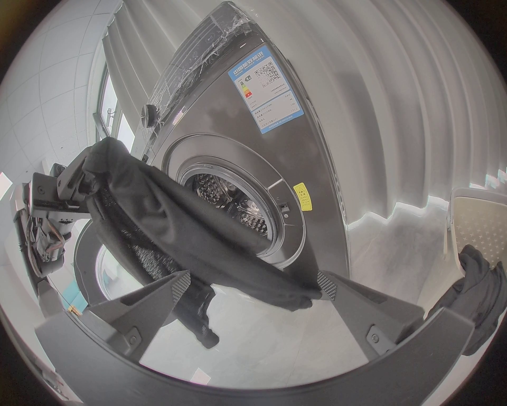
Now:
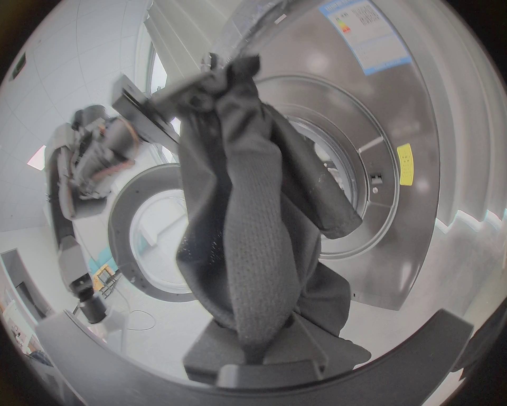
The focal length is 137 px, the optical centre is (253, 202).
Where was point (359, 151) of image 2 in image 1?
[267, 189]
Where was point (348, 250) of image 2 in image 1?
[283, 260]
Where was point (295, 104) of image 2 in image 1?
[215, 155]
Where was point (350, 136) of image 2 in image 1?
[259, 179]
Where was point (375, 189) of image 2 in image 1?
[286, 215]
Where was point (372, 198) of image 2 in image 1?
[286, 221]
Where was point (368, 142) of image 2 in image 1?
[272, 182]
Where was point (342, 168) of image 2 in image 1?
[257, 202]
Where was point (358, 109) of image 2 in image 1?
[259, 159]
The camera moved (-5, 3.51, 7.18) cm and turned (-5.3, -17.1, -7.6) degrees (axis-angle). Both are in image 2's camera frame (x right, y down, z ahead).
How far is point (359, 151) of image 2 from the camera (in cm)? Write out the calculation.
In image 1: (267, 189)
Lens distortion: too large to triangulate
Depth ≈ 16.1 cm
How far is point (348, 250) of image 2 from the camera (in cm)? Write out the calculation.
In image 1: (283, 260)
Lens distortion: too large to triangulate
Depth ≈ 27.0 cm
